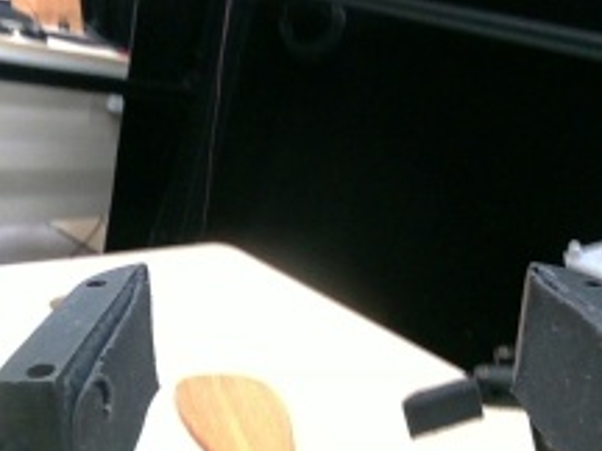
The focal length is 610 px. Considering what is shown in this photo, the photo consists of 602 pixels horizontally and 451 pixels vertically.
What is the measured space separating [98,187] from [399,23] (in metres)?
0.994

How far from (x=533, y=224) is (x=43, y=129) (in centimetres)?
121.5

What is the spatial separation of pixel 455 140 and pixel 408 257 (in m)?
0.257

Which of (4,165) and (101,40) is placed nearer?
(4,165)

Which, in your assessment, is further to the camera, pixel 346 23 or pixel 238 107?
pixel 238 107

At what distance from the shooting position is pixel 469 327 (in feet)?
3.993

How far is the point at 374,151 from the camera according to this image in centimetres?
131.2

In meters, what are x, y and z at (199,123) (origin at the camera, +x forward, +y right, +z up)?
(1.414, -0.238, 0.235)

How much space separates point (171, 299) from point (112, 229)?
0.934m

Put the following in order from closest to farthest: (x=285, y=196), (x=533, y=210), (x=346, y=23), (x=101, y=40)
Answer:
1. (x=533, y=210)
2. (x=346, y=23)
3. (x=285, y=196)
4. (x=101, y=40)

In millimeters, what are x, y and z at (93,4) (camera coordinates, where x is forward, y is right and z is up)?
(1936, -662, 703)

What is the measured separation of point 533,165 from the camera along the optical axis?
1128 millimetres

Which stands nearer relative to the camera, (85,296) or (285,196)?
(85,296)

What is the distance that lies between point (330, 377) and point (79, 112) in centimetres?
139.3

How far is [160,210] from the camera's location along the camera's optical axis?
4.815 feet

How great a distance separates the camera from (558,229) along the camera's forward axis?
3.641ft

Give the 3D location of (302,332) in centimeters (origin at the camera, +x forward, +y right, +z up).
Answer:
(53.3, 0.1, -9.6)

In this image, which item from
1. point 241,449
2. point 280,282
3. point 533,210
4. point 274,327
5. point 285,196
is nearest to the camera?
point 241,449

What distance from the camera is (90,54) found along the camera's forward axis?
159.8 cm

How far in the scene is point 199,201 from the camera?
57.50 inches

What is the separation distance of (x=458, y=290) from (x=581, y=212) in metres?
0.273

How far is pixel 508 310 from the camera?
117.0 cm

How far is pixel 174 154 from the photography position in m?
1.437
